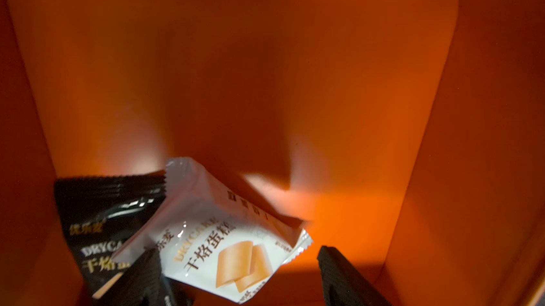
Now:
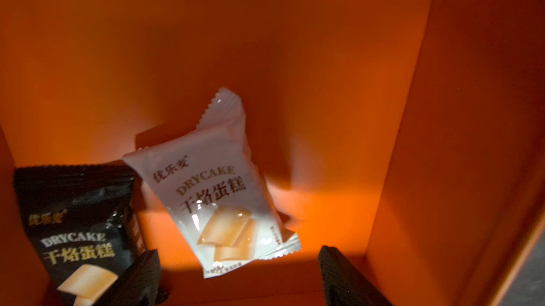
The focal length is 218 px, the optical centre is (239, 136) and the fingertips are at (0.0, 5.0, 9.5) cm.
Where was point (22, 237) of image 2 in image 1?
[63, 245]
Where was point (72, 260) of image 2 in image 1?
[109, 269]
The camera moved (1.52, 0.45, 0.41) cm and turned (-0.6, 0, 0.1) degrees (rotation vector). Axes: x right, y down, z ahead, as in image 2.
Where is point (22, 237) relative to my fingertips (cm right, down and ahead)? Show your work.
In image 1: (63, 245)
Lens distortion: small
Without the rotation = (63, 245) rotated by (0.6, 0, -0.1) degrees = (64, 242)
Disparity in x = 64 - 22 = 42 px
Pixels from centre = 64 - 239 = -175 px
Depth = (focal length · move right - pixels from centre · move ahead) / disparity = (218 · 1.52 - (-175) · 0.41) / 42 = (331.36 - (-71.75)) / 42 = 403.11 / 42 = 9.6 cm
Right of the camera ≈ -9.6 cm
Down from the camera ≈ 4.2 cm
From the fingertips = (right, down, depth) - fingertips = (-9.6, 4.2, 9.6) - (0.0, 5.0, 9.5) = (-9.6, -0.8, 0.1) cm
Would closing now pinch that exact spot? no
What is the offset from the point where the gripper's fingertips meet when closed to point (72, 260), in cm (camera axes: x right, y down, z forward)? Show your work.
In image 1: (109, 269)
Lens distortion: small
Without the rotation = (109, 269) rotated by (0.6, 0, -0.1) degrees = (110, 266)
Disparity in x = 110 - 72 = 38 px
Pixels from centre = 110 - 239 = -129 px
Depth = (focal length · move right - pixels from centre · move ahead) / disparity = (218 · 1.52 - (-129) · 0.41) / 38 = (331.36 - (-52.89)) / 38 = 384.25 / 38 = 10.1 cm
Right of the camera ≈ -7.8 cm
Down from the camera ≈ 5.4 cm
From the fingertips = (right, down, depth) - fingertips = (-7.8, 5.4, 10.1) - (0.0, 5.0, 9.5) = (-7.8, 0.4, 0.6) cm
Would closing now pinch that exact spot? no
